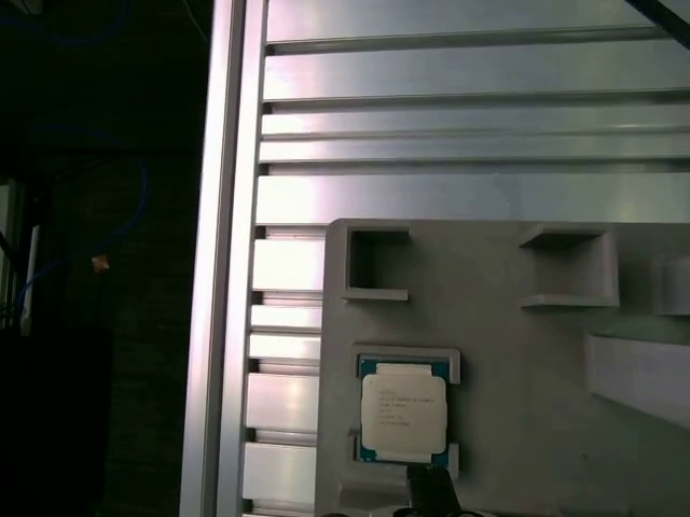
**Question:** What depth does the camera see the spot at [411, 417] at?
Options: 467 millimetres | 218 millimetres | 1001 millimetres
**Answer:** 218 millimetres

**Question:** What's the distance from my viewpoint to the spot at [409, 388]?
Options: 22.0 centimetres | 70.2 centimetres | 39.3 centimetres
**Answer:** 22.0 centimetres

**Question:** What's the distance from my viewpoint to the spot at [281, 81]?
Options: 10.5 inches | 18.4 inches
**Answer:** 10.5 inches

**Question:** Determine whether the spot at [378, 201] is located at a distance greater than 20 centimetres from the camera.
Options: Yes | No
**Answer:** Yes

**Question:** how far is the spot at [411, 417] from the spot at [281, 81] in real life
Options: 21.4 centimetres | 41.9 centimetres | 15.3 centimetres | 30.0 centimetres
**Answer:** 21.4 centimetres

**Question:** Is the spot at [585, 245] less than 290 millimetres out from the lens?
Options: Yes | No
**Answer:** Yes

